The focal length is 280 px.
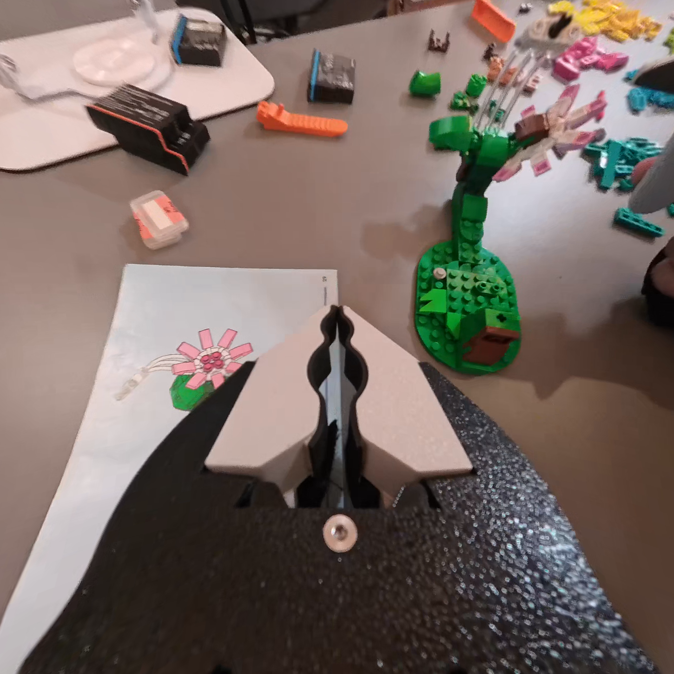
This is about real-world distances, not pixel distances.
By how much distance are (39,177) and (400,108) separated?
0.288m

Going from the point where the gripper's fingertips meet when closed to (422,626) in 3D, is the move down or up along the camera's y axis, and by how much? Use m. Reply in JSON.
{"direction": "down", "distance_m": 0.056}

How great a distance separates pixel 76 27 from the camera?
10.33 inches

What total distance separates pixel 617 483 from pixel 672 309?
0.381ft

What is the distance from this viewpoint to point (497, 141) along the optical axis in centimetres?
17.4

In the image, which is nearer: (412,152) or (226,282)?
(226,282)

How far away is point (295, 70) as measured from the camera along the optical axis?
0.268 meters

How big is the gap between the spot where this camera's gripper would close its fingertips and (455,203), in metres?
0.128

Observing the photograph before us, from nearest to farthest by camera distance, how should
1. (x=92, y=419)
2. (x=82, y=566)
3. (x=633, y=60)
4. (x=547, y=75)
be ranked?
(x=82, y=566), (x=92, y=419), (x=547, y=75), (x=633, y=60)

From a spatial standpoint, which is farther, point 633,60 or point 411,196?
point 633,60

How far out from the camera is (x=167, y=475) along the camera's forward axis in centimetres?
6.2

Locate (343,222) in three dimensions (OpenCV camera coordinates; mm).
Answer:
(5, -82, 201)

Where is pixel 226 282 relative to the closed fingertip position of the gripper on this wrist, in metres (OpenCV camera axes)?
(-0.068, -0.019, 0.023)

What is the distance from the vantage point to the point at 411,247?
0.644 feet

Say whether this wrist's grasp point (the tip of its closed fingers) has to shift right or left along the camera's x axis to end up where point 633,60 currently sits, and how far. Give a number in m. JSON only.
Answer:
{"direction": "right", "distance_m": 0.333}

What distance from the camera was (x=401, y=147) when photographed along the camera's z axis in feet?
0.774

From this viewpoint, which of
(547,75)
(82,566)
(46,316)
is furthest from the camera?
(547,75)

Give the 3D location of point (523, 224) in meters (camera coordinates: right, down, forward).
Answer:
(0.139, -0.084, 0.211)

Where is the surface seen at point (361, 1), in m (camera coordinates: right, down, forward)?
(0.028, -0.396, 0.333)

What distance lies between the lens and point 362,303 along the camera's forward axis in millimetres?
177

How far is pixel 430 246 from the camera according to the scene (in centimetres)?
19.7

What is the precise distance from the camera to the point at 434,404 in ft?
0.264

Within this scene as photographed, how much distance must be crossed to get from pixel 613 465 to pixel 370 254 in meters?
0.179

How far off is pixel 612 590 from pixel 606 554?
0.044ft

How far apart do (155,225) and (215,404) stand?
155mm

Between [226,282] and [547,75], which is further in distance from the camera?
[547,75]
